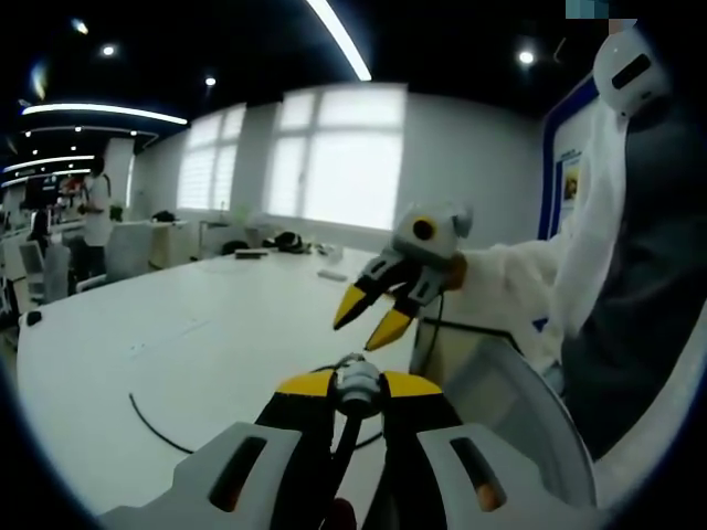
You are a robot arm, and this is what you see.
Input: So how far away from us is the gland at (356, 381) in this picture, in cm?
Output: 9.6 cm.
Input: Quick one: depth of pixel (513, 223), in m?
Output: 2.057 m.
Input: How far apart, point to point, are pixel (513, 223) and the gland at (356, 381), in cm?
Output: 262.6 cm.
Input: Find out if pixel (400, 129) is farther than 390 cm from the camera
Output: No.
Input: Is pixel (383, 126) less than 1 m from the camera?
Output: No.
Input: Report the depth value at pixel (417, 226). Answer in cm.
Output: 25.2 cm.
